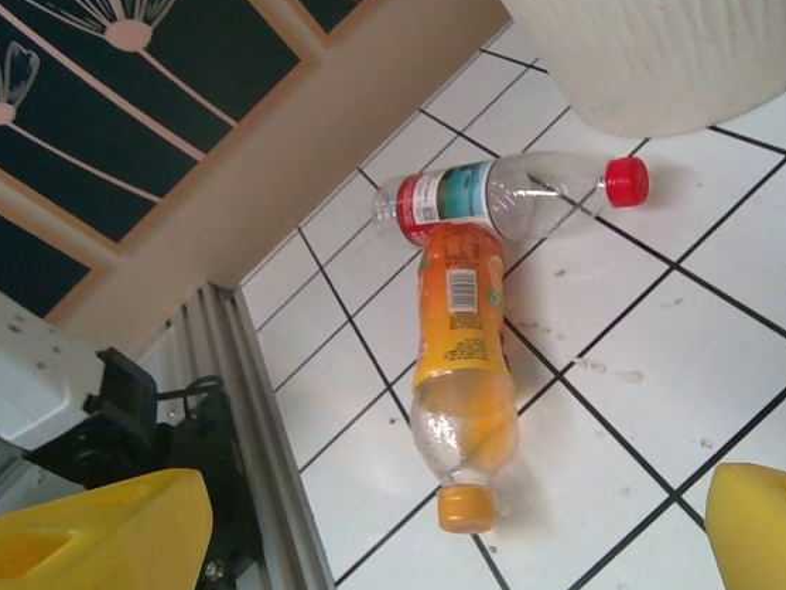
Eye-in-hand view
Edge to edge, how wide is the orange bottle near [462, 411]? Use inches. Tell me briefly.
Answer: In reality, the orange bottle near [462, 411] is 2.2 in wide.
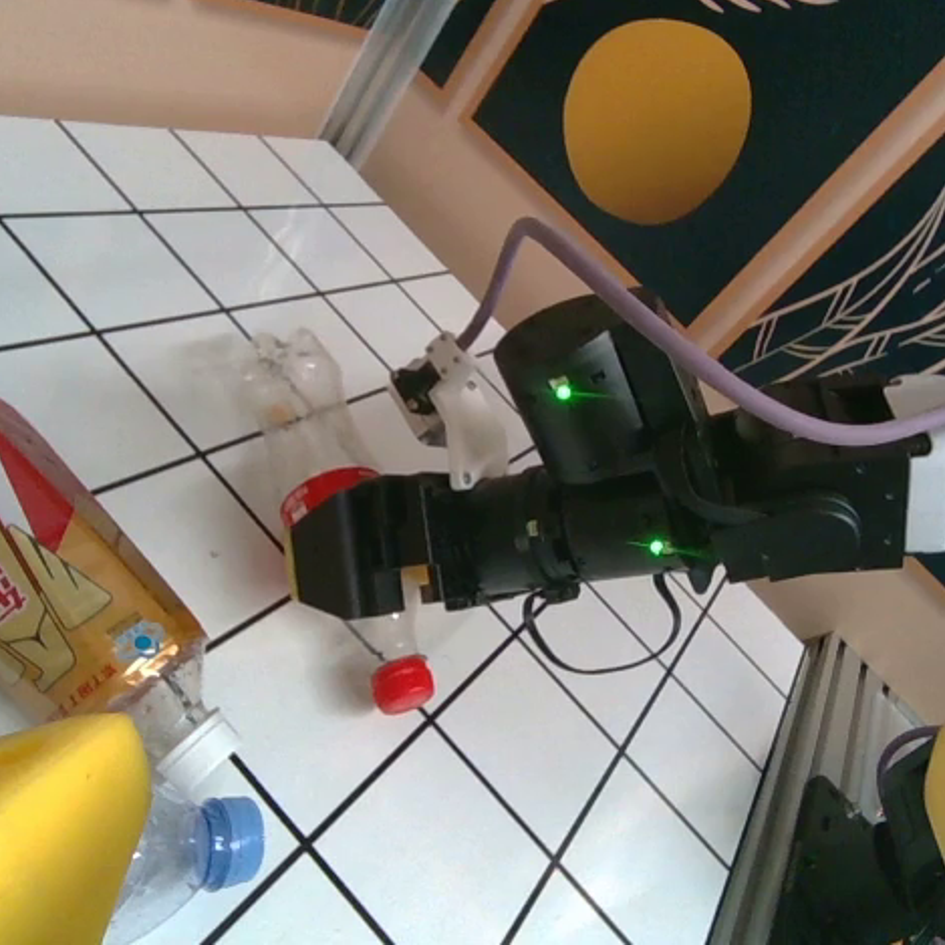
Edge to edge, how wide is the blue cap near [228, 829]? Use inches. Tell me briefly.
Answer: In reality, the blue cap near [228, 829] is 0.9 in wide.
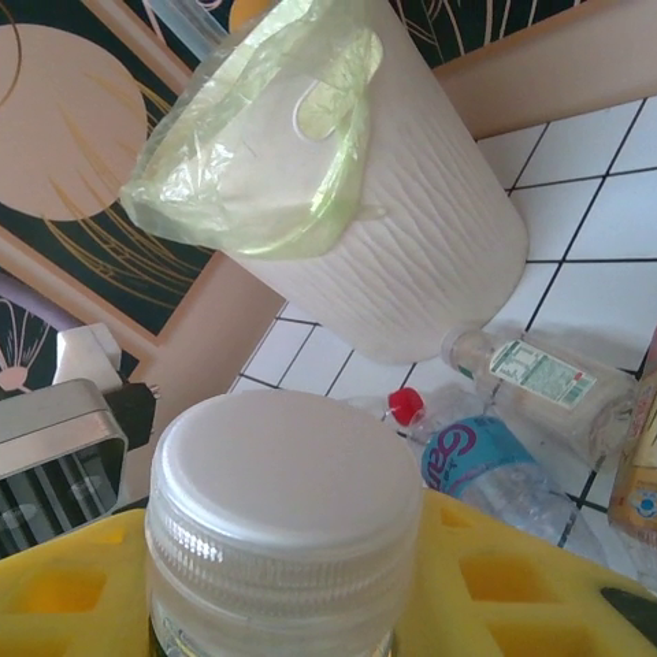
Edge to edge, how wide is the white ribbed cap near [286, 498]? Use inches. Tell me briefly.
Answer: In reality, the white ribbed cap near [286, 498] is 1.4 in wide.
